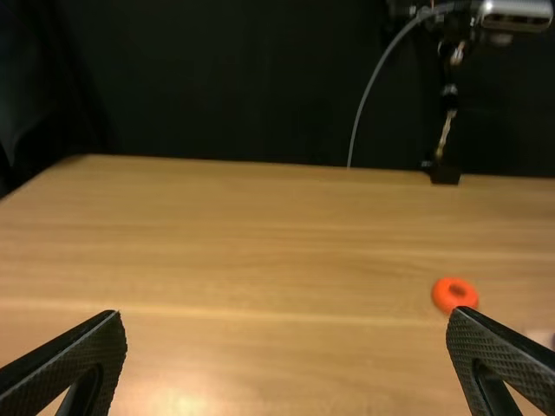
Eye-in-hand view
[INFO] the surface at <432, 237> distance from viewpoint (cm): 45
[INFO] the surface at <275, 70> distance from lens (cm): 64
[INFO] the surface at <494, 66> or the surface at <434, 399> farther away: surface at <494, 66>
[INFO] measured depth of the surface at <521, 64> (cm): 62
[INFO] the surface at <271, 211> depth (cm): 49
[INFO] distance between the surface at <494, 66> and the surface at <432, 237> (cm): 40
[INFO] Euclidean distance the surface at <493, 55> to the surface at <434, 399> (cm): 62
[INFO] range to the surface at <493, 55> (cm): 62
